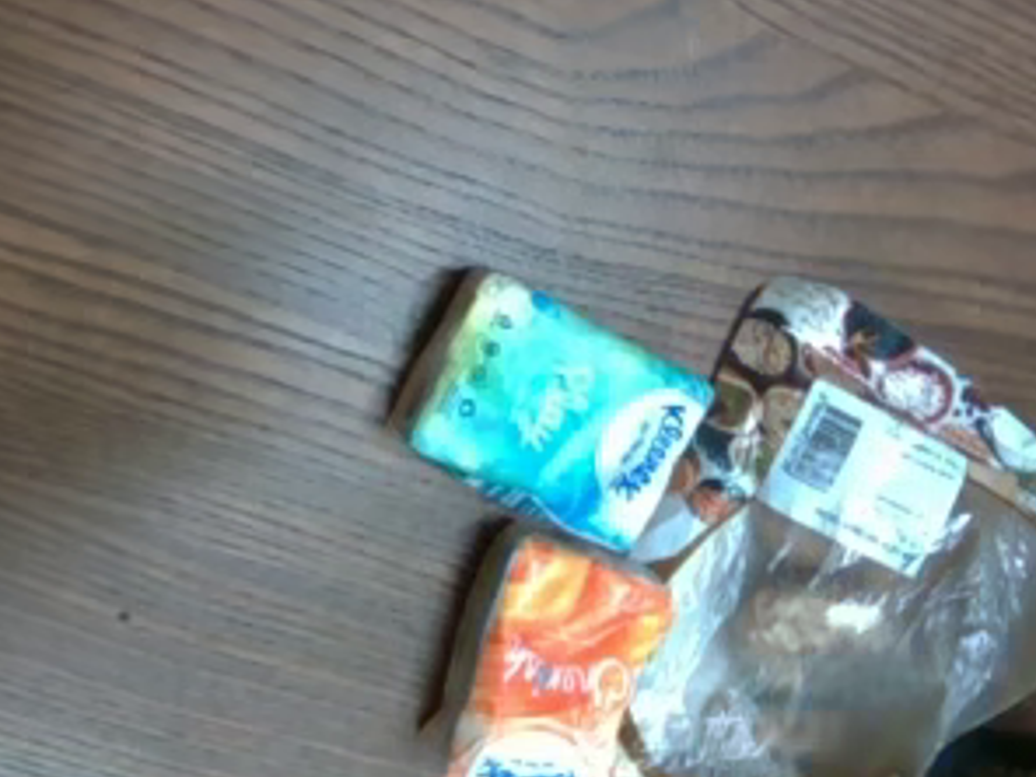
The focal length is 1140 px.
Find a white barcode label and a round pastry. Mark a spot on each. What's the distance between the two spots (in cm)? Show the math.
White barcode label: at (838, 453), depth: about 33.4 cm
Round pastry: at (838, 656), depth: about 34.7 cm
Difference across the image: about 6.2 cm
Depth difference = 34.7 - 33.4 = 1.3 cm
Straight-line distance = sqrt(difference across the image^2 + depth difference^2) = sqrt(6.2^2 + 1.3^2) = 6.3 cm
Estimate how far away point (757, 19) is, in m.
0.325
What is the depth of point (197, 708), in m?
0.333
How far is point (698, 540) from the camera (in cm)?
32.9
